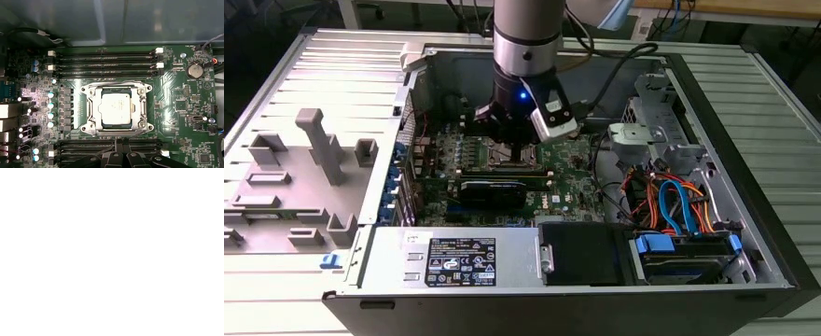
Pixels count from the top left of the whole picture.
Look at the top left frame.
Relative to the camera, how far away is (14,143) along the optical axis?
19.4cm

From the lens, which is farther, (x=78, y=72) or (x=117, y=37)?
(x=78, y=72)

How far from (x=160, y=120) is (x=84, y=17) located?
0.163 m

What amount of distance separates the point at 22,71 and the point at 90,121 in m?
0.125

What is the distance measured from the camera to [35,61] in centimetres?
19.7

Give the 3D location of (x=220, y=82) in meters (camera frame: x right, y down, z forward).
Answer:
(0.169, -0.005, 0.213)

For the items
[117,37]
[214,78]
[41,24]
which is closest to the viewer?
[41,24]

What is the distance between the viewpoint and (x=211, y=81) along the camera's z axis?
0.199m

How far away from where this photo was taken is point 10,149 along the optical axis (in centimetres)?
18.7

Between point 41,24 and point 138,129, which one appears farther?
point 138,129

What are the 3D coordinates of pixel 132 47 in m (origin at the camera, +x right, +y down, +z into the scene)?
(0.031, -0.056, 0.202)

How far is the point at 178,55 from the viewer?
0.202 m

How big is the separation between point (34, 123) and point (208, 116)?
0.250 m

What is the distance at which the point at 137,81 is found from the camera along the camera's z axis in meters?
0.195

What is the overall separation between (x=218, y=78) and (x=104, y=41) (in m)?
0.184

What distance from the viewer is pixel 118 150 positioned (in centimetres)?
11.7

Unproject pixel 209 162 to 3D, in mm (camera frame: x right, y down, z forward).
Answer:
(136, 106, 191)

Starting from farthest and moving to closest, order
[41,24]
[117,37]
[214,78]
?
[214,78] > [117,37] > [41,24]

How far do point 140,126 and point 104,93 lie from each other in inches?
2.64

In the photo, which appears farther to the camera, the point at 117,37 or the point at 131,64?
the point at 131,64

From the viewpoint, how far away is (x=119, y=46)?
0.204 m

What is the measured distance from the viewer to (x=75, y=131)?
0.197m

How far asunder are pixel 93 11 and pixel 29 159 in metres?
0.212
